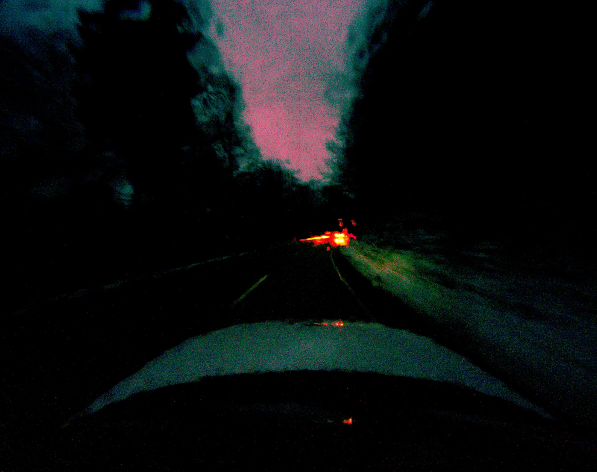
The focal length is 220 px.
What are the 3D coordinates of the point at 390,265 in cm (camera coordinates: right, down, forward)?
(359, 123, 907)

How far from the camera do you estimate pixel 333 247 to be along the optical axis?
24.7m

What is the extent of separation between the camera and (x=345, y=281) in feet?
24.0

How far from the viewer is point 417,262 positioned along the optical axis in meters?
7.67

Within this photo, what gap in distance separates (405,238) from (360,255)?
219 inches

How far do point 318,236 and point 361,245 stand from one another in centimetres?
4300

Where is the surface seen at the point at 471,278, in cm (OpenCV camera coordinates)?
(412, 105, 545)

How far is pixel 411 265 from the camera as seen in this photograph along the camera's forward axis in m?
7.80

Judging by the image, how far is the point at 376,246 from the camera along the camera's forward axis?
1316cm

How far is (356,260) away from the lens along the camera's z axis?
42.4 ft

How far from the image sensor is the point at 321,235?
64150 mm

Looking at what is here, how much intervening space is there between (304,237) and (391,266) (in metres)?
44.1

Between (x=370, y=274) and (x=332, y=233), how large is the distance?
176ft

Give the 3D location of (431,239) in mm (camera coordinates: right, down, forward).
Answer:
(4587, 166, 7966)

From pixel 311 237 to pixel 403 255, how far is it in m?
50.0

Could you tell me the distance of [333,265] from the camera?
11318mm

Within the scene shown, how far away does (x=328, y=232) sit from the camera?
71583 mm
